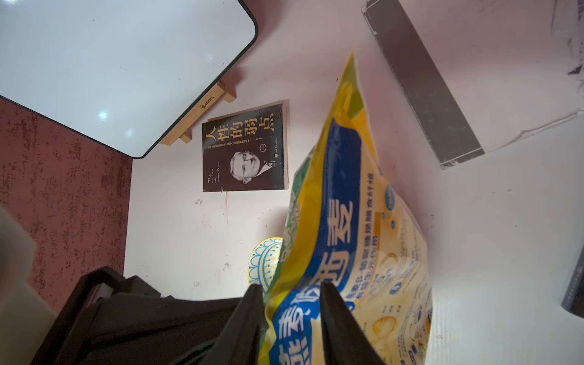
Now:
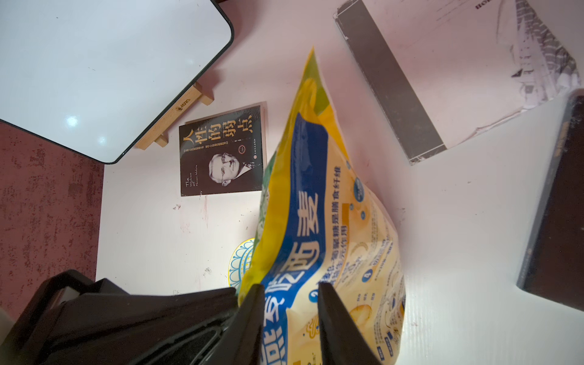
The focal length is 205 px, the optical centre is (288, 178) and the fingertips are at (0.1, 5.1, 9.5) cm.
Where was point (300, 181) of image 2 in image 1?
[331, 188]
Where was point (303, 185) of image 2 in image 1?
[334, 192]
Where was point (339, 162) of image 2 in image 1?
[371, 168]
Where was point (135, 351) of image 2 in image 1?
[167, 356]
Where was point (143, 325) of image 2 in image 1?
[173, 329]
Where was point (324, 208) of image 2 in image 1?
[358, 217]
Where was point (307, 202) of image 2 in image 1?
[339, 210]
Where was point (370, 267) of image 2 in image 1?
[400, 280]
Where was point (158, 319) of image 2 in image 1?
[188, 325]
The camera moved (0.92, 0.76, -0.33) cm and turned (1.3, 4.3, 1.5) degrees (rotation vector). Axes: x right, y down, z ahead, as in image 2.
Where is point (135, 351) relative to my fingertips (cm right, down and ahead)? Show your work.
In image 1: (167, 356)
Lens distortion: small
With the camera's turn undone = (167, 356) rotated by (-1.3, -4.3, -1.5) degrees = (148, 377)
Shift in y = 377 - 351 = 26 px
Pixels from centre = 377 - 178 = 199 px
Depth = (focal length · move down - pixels from centre · move ahead) / shift = (205 · 0.76 - 199 · (-0.33)) / 26 = (155.8 - (-65.67)) / 26 = 221.47 / 26 = 8.5 cm
Right of the camera ≈ -6.4 cm
Down from the camera ≈ 6.7 cm
From the fingertips = (right, down, depth) - fingertips = (-6.4, 6.7, 8.5) - (0.1, 5.1, 9.5) = (-6.5, 1.6, -1.0) cm
Would closing now pinch that exact spot? no
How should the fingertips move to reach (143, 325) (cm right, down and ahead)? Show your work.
In image 1: (173, 329)
Lens distortion: small
With the camera's turn undone = (173, 329) rotated by (-1.3, -4.3, -1.5) degrees = (154, 347)
Shift in y = 347 - 325 = 22 px
Pixels from centre = 347 - 178 = 169 px
Depth = (focal length · move down - pixels from centre · move ahead) / shift = (205 · 0.76 - 169 · (-0.33)) / 22 = (155.8 - (-55.77)) / 22 = 211.57 / 22 = 9.6 cm
Right of the camera ≈ -6.8 cm
Down from the camera ≈ 6.4 cm
From the fingertips = (right, down, depth) - fingertips = (-6.8, 6.4, 9.6) - (0.1, 5.1, 9.5) = (-6.9, 1.3, 0.1) cm
Would closing now pinch that exact spot? no
